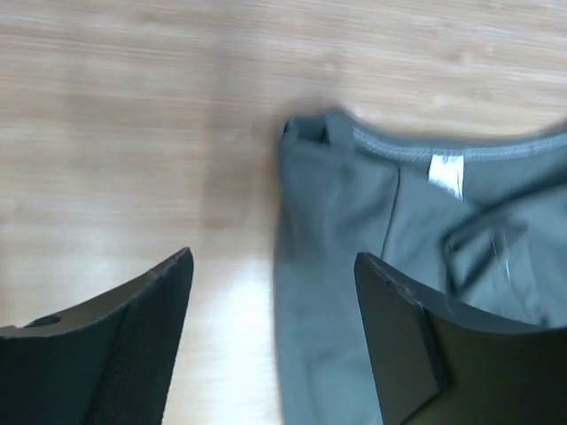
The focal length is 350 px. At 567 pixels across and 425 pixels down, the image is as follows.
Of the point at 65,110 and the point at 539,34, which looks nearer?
the point at 65,110

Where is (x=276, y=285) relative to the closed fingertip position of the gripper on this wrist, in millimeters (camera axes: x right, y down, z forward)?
(-1, 21, 44)

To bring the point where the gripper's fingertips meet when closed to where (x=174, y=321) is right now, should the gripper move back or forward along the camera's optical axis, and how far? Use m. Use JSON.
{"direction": "back", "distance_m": 0.029}

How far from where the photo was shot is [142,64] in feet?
0.523

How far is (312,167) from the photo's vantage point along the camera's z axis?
0.173m

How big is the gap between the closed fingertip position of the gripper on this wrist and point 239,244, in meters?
0.042

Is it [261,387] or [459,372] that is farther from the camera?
[261,387]

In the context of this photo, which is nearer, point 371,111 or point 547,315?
point 371,111

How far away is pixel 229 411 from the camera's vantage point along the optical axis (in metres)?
0.208

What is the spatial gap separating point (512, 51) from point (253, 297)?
0.641 ft

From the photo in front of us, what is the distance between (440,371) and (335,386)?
0.162 metres

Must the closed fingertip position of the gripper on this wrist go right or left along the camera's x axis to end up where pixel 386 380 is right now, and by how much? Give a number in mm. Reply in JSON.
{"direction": "right", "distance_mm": 35}

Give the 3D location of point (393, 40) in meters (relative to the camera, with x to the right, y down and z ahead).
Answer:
(0.056, -0.089, 0.175)

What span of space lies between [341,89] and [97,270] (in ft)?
0.510

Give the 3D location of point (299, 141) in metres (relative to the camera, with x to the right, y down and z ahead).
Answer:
(0.007, -0.036, 0.173)

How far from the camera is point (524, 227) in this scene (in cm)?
20.8

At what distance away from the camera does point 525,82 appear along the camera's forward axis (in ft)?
0.632

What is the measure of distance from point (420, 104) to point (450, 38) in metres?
0.037

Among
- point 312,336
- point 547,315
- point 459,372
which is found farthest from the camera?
point 547,315

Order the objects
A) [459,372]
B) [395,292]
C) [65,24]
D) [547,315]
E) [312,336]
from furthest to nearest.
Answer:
[547,315] → [312,336] → [65,24] → [395,292] → [459,372]

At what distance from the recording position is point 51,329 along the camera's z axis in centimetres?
6.4

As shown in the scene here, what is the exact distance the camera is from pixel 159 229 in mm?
178

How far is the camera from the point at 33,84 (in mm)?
154

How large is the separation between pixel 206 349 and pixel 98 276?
0.071 meters

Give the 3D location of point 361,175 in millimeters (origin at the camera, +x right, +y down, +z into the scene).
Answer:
(41, -20, 184)

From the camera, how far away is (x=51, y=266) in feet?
0.565

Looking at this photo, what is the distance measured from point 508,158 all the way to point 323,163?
113mm
